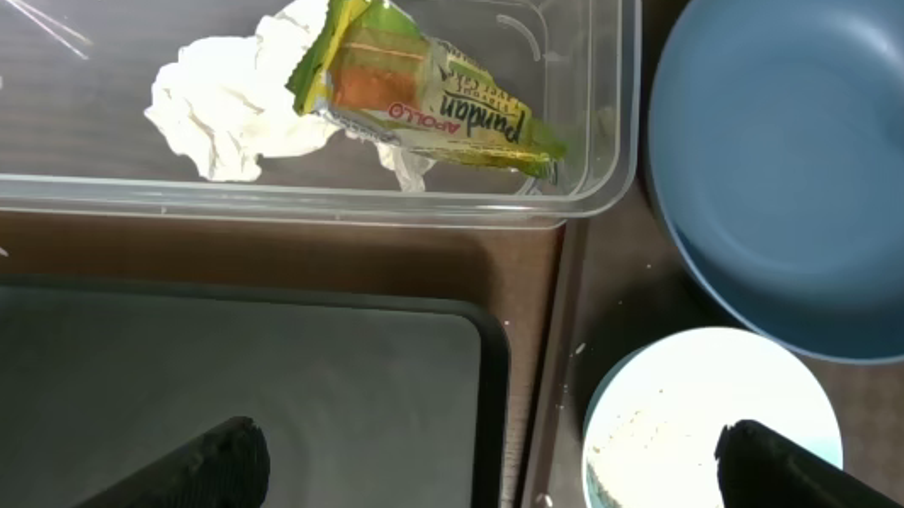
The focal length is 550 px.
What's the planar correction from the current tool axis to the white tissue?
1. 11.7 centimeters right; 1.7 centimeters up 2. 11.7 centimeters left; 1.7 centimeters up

2. 11.7 centimeters left; 1.7 centimeters up

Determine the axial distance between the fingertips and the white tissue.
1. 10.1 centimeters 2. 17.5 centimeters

2. 17.5 centimeters

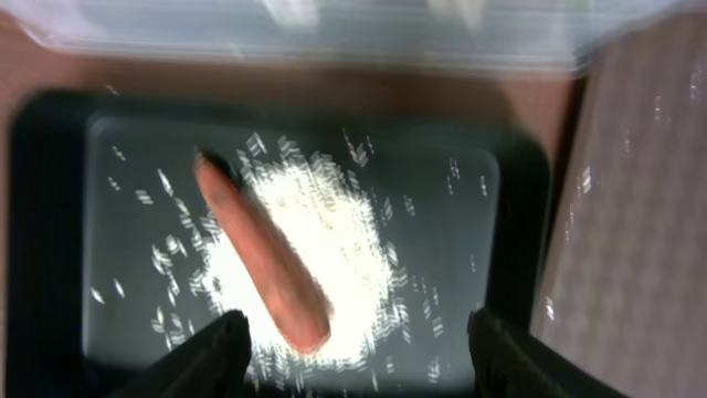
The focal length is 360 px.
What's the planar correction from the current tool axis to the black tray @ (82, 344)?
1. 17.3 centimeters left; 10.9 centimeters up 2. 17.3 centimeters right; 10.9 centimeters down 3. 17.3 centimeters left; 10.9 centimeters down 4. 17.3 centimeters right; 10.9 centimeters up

3. 17.3 centimeters left; 10.9 centimeters down

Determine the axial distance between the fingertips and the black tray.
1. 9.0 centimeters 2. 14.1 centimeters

1. 9.0 centimeters

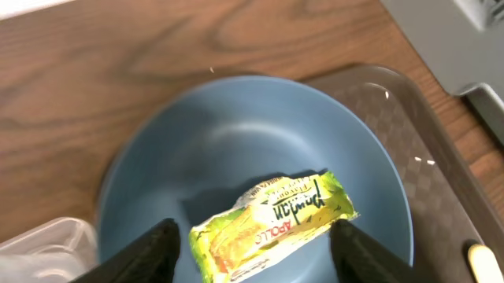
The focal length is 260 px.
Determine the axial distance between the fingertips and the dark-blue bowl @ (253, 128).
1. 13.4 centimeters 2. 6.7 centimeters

1. 13.4 centimeters

